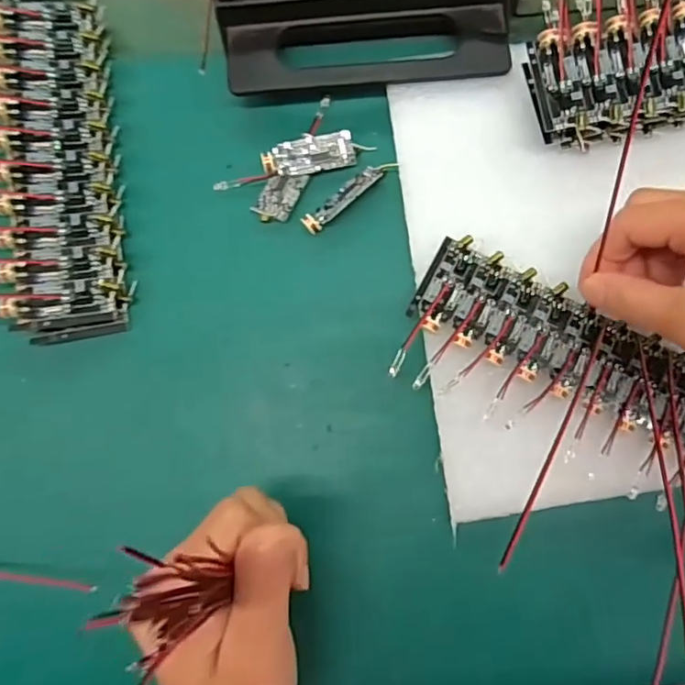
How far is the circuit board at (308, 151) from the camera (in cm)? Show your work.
Edges: (262, 165), (355, 145)
Real span ≈ 4.6 cm
Span in pixels = √((355 - 262)² + (165 - 145)²) = 95 px
Focal length ≈ 560 px
Distance = focal length · real span / span in pixels = 560 · 4.6 / 95 = 27.1 cm
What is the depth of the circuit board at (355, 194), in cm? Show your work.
Edges: (308, 232), (393, 163)
Real span ≈ 5.2 cm
Span in pixels = √((393 - 308)² + (232 - 163)²) = 109 px
Distance = focal length · real span / span in pixels = 560 · 5.2 / 109 = 26.7 cm
